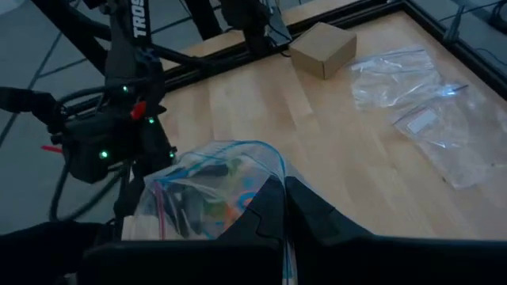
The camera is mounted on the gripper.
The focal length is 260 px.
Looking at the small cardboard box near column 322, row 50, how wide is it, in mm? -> Around 120 mm across.
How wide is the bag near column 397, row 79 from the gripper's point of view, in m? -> I'd put it at 0.162 m.
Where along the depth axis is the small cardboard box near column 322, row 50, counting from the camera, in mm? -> Its depth is about 542 mm.
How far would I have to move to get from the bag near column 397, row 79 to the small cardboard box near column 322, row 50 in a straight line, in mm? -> roughly 159 mm
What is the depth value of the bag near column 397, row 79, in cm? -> The depth is 50.5 cm.
